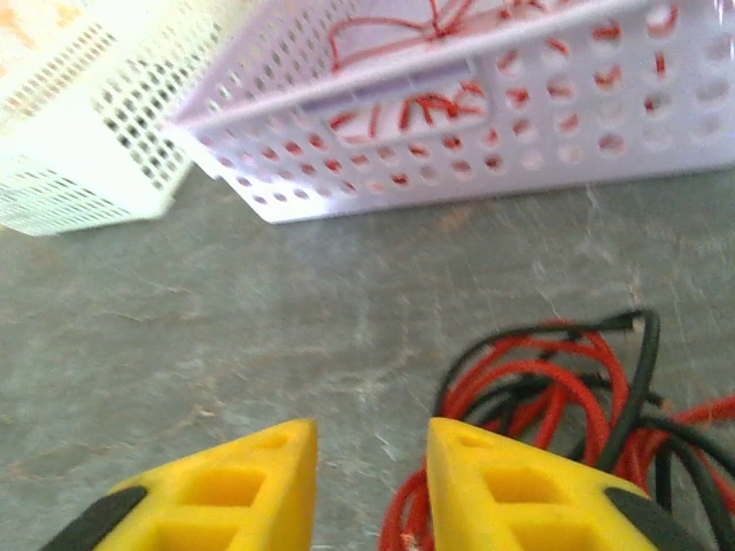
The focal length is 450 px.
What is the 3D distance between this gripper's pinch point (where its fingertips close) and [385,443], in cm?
7.5

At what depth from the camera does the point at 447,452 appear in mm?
74

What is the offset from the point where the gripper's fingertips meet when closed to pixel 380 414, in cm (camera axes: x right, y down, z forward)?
(0.3, 1.9, 7.7)

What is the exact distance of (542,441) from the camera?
13.0 cm

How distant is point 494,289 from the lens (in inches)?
7.19

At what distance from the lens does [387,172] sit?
0.692 ft

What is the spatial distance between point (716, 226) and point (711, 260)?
0.049 ft

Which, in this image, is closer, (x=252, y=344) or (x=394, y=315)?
(x=394, y=315)

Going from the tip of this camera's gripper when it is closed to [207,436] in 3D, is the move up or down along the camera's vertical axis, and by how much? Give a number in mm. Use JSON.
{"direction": "down", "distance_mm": 39}

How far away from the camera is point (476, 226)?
20.7cm

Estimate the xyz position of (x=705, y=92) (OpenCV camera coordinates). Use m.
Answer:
(0.108, -0.058, 0.144)

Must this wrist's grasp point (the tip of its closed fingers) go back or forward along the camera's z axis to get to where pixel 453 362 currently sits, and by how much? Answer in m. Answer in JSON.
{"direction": "forward", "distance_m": 0.078}

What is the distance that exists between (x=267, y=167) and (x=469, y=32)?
18.1 cm

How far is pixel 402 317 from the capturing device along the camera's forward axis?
194 mm

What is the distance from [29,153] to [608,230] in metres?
0.31

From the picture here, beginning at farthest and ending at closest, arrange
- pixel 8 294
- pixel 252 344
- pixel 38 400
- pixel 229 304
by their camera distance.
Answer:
pixel 8 294
pixel 38 400
pixel 229 304
pixel 252 344

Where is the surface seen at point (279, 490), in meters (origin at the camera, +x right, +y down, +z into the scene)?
(-0.013, 0.031, 0.063)

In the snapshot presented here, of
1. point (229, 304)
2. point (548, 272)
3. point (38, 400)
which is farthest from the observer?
point (38, 400)

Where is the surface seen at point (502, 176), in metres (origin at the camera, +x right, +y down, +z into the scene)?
(0.057, -0.042, 0.197)

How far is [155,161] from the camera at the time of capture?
334 mm

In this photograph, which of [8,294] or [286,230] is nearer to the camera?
[286,230]

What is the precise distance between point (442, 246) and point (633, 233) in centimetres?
7.7

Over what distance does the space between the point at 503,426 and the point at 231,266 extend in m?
0.19

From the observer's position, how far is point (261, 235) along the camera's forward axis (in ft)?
0.91

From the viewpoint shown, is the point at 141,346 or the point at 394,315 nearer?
the point at 394,315

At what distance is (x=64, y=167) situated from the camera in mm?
285

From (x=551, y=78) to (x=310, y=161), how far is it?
0.368ft
